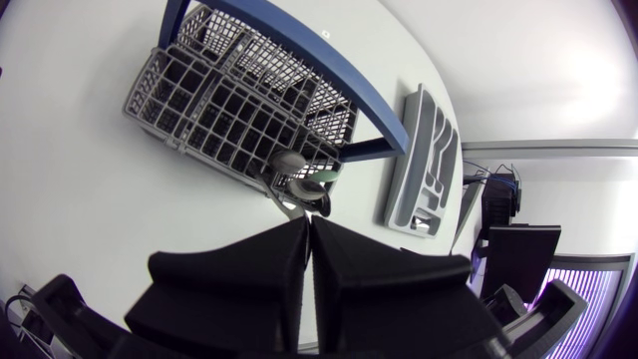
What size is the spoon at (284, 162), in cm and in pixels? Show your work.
Physical span ≈ 3.6 cm
Edges: (269, 162), (306, 162)
Apparent span = 306 - 269 = 37 px
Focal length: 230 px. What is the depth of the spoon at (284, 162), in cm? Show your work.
Depth = focal length × physical span / apparent span = 230 × 3.6 / 37 = 22.4 cm
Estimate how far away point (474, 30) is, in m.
0.47
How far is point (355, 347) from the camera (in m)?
0.03
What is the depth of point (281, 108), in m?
0.21
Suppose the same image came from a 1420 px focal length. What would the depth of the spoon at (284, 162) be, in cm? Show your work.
Depth = focal length × physical span / apparent span = 1420 × 3.6 / 37 = 138.2 cm
